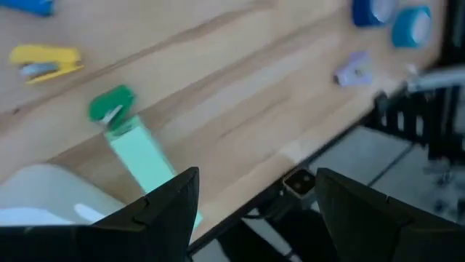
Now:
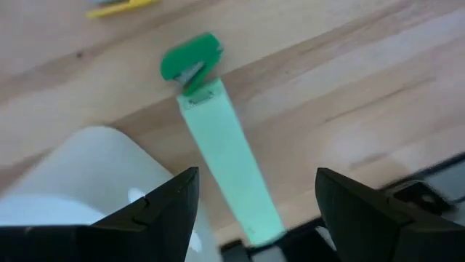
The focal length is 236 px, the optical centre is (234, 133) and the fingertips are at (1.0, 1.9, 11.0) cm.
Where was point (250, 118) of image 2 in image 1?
[166, 141]
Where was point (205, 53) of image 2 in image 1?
[122, 99]
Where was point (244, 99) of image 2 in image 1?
[159, 126]
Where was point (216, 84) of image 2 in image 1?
[134, 119]
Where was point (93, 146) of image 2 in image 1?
[36, 178]
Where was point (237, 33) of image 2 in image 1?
[144, 83]
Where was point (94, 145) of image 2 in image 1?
[37, 177]
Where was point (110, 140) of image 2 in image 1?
[49, 173]
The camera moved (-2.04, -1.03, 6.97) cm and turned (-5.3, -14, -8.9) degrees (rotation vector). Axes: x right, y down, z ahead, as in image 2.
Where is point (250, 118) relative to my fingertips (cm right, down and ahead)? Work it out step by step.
Same point in image 1: (166, 141)
Lens distortion: small
Without the rotation = (166, 141) rotated by (5.3, 14, 8.9) degrees = (226, 113)
Parallax in x = 226 - 250 = -24 px
Pixels from centre = 226 - 234 = -8 px
Depth = (focal length × move right - pixels from centre × move ahead) / parallax = (236 × (-2.04) - (-8) × 6.97) / (-24) = (-481.44 - (-55.76)) / (-24) = -425.68 / (-24) = 17.7 cm
Right of the camera = (x - centre x) × depth / focal length = (250 - 234) × 17.7 / 236 = 1.2 cm
Down from the camera = (y - centre y) × depth / focal length = (118 - 133) × 17.7 / 236 = -1.1 cm
Offset = (right, down, depth) - fingertips = (1.2, -1.1, 17.7) - (1.0, 1.9, 11.0) = (0.2, -3.0, 6.7) cm
If I closed now, would that point be between the fingertips? no
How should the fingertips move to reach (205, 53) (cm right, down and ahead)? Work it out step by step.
Same point in image 1: (122, 99)
Lens distortion: small
Without the rotation = (122, 99) rotated by (5.3, 14, 8.9) degrees = (192, 68)
Parallax in y = 68 - 53 = 15 px
Pixels from centre = 68 - 133 = -65 px
Depth = (focal length × move down - pixels from centre × move ahead) / parallax = (236 × (-1.03) - (-65) × 6.97) / 15 = (-243.08 - (-453.05)) / 15 = 209.97 / 15 = 14.0 cm
Right of the camera = (x - centre x) × depth / focal length = (205 - 234) × 14.0 / 236 = -1.7 cm
Down from the camera = (y - centre y) × depth / focal length = (53 - 133) × 14.0 / 236 = -4.7 cm
Offset = (right, down, depth) - fingertips = (-1.7, -4.7, 14.0) - (1.0, 1.9, 11.0) = (-2.7, -6.6, 3.0) cm
If I closed now, would that point be between the fingertips? no
